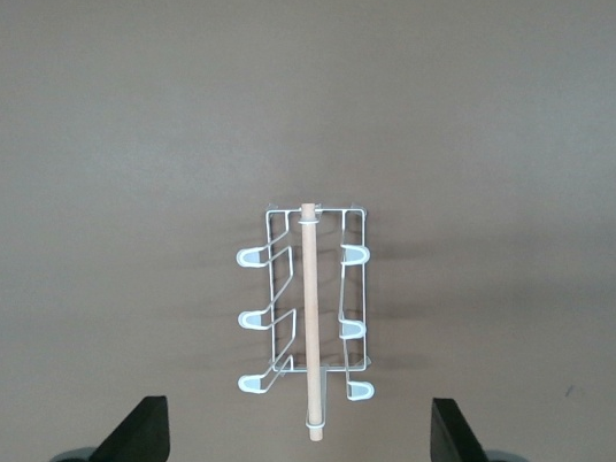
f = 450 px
Is 23 inches more than the distance from the fingertips to the wooden rod seen at (307, 208)? (Y/N) -> Y.
